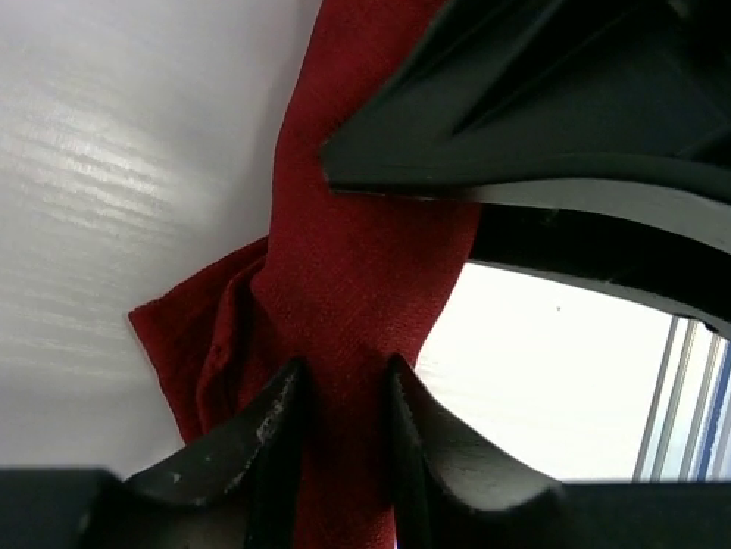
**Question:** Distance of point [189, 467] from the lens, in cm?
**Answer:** ~8 cm

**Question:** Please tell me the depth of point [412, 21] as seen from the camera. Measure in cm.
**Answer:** ~13 cm

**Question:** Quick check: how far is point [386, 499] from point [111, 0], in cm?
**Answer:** ~13 cm

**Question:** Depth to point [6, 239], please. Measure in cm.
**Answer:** ~12 cm

